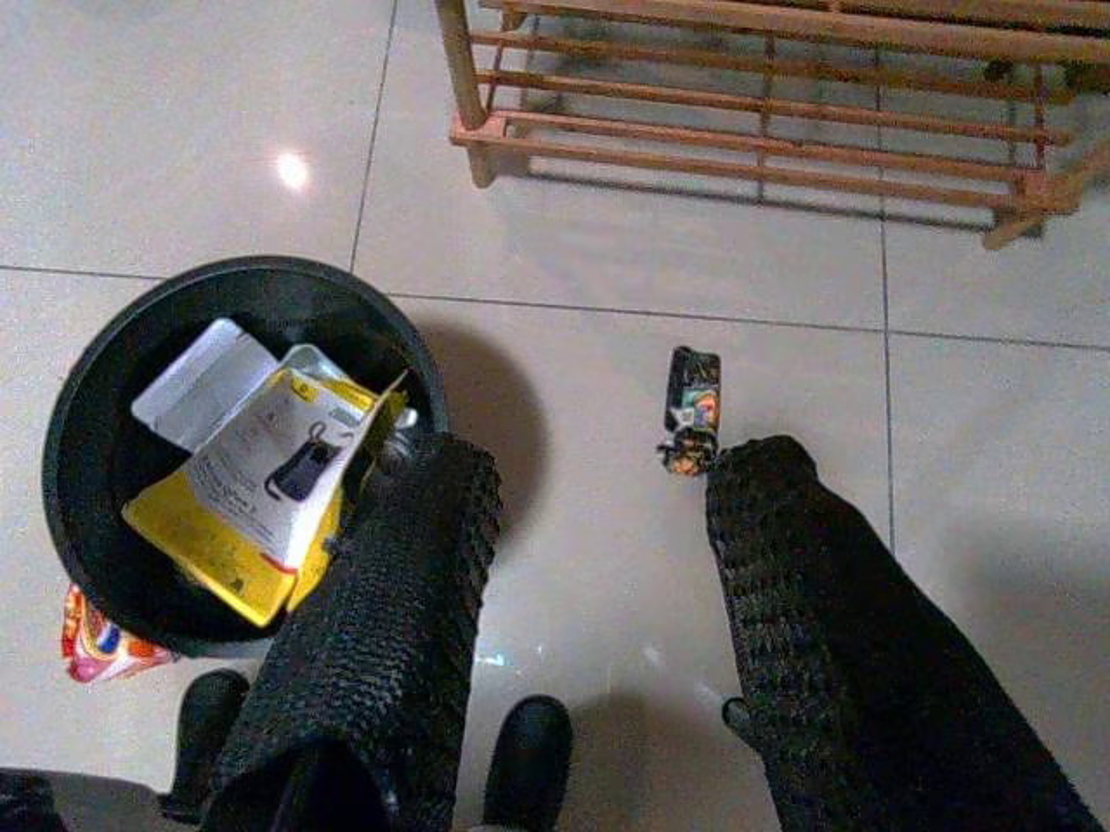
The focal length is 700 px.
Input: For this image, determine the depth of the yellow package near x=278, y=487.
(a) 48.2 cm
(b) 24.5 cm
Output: (a)
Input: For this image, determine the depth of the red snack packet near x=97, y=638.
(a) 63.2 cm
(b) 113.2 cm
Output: (a)
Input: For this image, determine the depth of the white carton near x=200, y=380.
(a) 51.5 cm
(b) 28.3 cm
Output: (a)
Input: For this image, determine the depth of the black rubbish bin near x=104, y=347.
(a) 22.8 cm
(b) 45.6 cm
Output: (b)
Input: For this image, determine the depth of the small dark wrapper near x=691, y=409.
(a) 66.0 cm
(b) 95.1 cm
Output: (a)
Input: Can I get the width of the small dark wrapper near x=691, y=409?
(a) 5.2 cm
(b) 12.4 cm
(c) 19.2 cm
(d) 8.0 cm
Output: (a)
